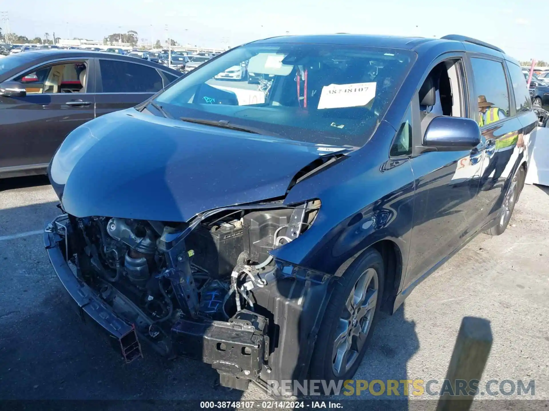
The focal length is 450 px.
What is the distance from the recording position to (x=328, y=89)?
2.85 m

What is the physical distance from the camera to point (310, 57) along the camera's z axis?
3.15m

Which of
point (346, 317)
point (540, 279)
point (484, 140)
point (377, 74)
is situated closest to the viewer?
point (346, 317)

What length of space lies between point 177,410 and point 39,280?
5.98 ft

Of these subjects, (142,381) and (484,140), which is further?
(484,140)

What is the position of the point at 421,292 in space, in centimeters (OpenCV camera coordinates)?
(126, 75, 384)

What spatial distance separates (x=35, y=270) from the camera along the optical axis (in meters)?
3.66

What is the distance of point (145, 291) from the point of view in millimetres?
2367

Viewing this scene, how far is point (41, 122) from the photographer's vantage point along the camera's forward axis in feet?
18.0

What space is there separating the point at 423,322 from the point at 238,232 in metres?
1.87

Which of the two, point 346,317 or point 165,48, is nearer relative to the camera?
point 346,317

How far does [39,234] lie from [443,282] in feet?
12.6

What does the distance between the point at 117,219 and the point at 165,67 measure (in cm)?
505

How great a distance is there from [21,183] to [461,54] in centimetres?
554

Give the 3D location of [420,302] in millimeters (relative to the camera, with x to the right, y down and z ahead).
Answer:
(1200, 803, 3672)

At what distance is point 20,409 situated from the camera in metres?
2.36

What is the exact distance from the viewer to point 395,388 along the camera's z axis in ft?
8.90

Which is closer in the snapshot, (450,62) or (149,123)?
(149,123)

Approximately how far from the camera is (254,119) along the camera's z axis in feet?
9.19

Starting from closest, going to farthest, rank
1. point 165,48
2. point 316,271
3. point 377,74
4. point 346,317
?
point 316,271, point 346,317, point 377,74, point 165,48

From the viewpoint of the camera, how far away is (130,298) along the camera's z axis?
2391 millimetres

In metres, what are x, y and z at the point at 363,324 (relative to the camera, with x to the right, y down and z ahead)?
(0.54, 0.72, 2.70)

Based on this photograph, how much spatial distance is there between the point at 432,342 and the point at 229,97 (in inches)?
89.4
